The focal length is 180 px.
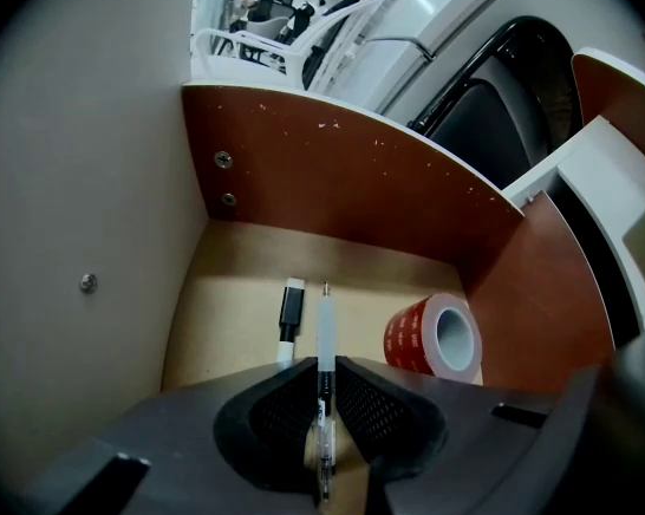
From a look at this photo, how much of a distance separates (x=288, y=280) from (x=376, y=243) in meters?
0.097

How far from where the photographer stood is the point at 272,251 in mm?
152

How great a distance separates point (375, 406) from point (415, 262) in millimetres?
163

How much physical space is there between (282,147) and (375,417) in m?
0.149

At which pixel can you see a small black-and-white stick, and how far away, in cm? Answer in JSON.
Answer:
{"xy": [292, 313], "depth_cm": 12.6}

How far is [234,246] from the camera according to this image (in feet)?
0.472

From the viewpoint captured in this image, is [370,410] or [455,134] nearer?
[370,410]

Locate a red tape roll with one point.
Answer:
(434, 337)

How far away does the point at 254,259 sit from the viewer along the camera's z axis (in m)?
0.145

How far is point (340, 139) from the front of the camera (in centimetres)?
9.3

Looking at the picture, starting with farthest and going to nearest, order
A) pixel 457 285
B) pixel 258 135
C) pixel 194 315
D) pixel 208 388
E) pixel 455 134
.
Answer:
pixel 455 134 → pixel 457 285 → pixel 194 315 → pixel 258 135 → pixel 208 388

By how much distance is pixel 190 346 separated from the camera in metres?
0.102

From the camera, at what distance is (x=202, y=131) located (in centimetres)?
8.2

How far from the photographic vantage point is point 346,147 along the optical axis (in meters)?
0.096

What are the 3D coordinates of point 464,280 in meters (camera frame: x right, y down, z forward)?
(0.189, 0.029, 0.198)

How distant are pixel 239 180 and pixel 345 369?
14.1 centimetres

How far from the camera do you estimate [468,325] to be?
0.379 feet

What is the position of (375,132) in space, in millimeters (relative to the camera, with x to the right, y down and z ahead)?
(29, -71, 87)

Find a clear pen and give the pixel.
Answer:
(325,324)

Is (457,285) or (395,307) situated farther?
(457,285)

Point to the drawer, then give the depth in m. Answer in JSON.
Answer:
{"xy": [235, 305], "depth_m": 0.125}
